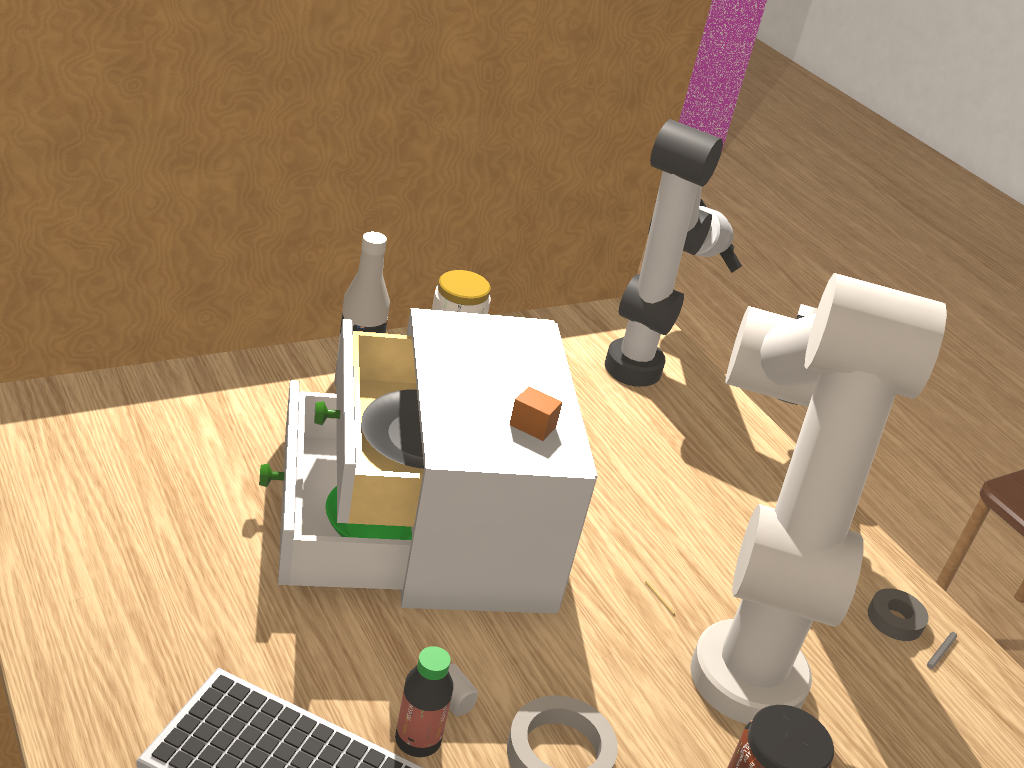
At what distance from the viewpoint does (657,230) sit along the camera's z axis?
5.412ft

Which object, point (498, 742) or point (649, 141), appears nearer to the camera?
point (498, 742)

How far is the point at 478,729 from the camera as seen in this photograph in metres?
1.24

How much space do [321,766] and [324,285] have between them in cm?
79.0

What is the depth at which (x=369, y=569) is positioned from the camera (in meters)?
1.34

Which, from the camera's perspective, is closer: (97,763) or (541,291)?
(97,763)

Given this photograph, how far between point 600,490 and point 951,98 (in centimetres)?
424.4

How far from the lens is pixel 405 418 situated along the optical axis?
144.9cm

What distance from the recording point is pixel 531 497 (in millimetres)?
1282

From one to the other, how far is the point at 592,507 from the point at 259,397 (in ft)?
1.52

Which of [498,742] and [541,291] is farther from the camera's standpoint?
[541,291]

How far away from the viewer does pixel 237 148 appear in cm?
156.2

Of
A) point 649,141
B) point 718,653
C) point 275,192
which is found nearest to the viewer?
point 718,653

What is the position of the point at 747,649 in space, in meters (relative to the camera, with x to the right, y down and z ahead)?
(0.249, 0.280, 1.291)

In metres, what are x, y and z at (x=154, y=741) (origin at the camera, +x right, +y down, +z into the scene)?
(-0.336, 0.336, 1.147)

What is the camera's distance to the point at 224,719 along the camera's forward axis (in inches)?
46.34

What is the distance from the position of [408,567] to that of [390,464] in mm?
126

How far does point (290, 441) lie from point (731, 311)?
104.23 inches

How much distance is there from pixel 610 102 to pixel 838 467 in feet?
2.65

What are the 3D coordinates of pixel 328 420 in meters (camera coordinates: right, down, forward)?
(-0.231, 0.046, 1.535)

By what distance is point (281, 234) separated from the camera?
1670mm

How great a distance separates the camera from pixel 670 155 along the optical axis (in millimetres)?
1563

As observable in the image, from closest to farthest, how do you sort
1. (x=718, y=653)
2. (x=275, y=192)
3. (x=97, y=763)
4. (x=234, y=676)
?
(x=97, y=763)
(x=234, y=676)
(x=718, y=653)
(x=275, y=192)
